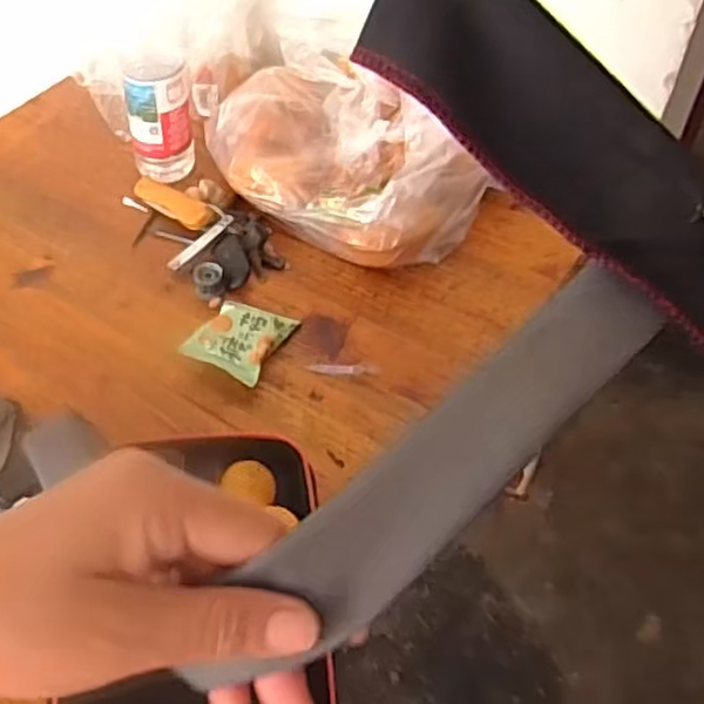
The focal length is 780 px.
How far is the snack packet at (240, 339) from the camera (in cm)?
67.3
